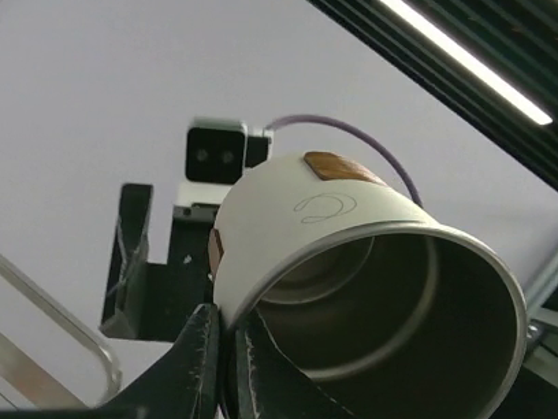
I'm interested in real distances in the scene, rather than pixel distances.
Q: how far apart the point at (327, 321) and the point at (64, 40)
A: roughly 822 mm
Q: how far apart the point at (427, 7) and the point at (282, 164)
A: roughly 2943 mm
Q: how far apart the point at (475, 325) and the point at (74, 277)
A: roughly 804 mm
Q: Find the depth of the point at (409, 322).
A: roughly 176 mm
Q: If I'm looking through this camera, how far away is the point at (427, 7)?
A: roughly 2845 mm
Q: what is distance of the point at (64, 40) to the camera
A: roughly 854 mm
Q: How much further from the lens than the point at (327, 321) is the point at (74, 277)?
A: roughly 661 mm
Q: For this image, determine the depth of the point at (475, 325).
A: roughly 151 mm
